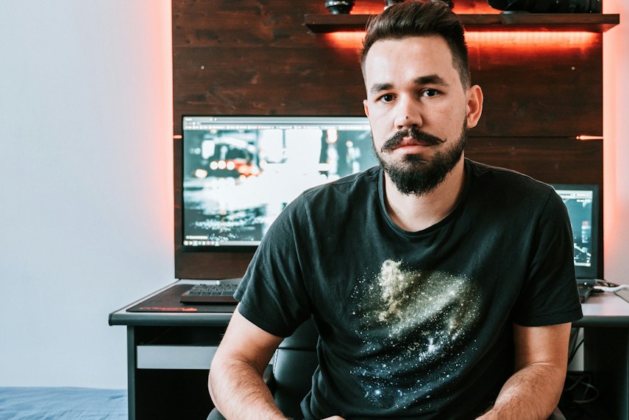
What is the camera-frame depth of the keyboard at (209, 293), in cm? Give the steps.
Edges: (180, 297), (236, 291)
True size parallel to the image plane ≈ 14.8 cm
Apparent size = √((236 − 180)² + (297 − 291)²) = 56 px
Focal length ≈ 820 px
Distance from the camera = focal length × true size ÷ apparent size = 820 × 14.8 ÷ 56 = 216.7 cm
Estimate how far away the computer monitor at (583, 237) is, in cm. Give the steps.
Edges: (576, 184), (579, 279)
True size parallel to the image plane ≈ 28.3 cm
Apparent size = √((579 − 576)² + (279 − 184)²) = 95 px
Distance from the camera = focal length × true size ÷ apparent size = 820 × 28.3 ÷ 95 = 244.3 cm
